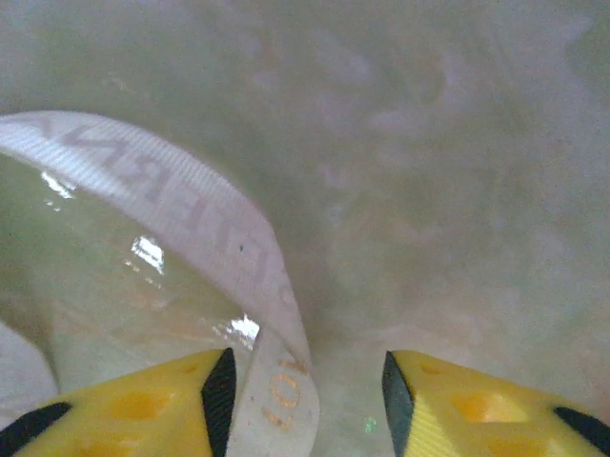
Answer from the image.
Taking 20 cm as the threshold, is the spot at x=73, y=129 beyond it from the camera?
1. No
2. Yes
1. No
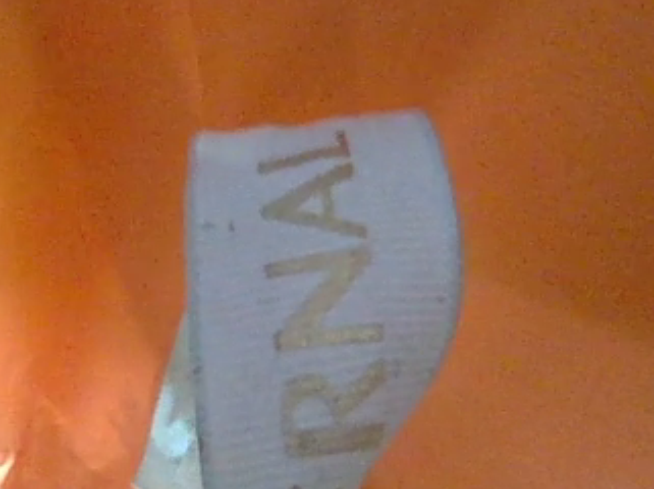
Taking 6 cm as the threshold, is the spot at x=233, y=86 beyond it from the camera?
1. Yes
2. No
1. Yes
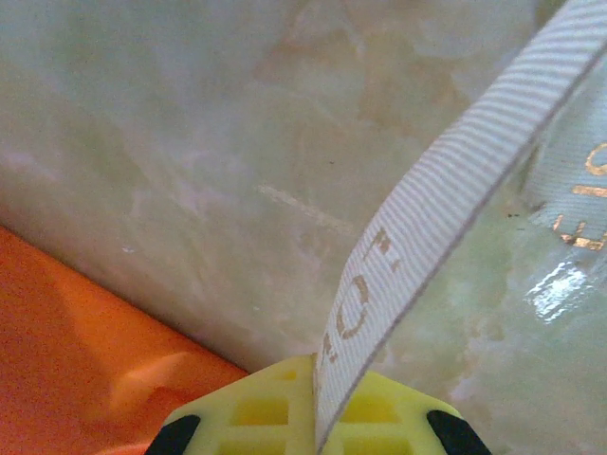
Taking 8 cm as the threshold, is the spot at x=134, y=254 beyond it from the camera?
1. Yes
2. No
1. Yes
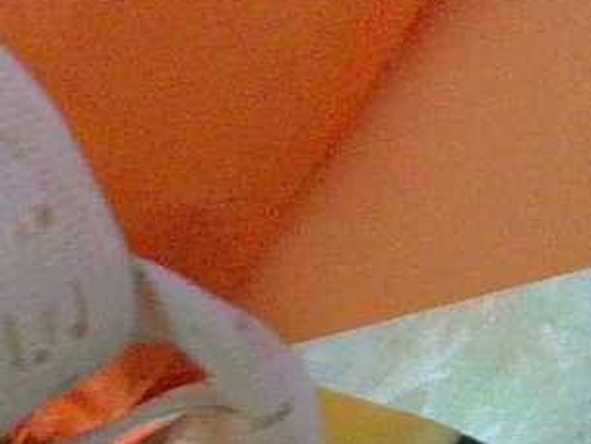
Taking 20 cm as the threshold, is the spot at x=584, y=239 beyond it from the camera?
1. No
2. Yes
1. No
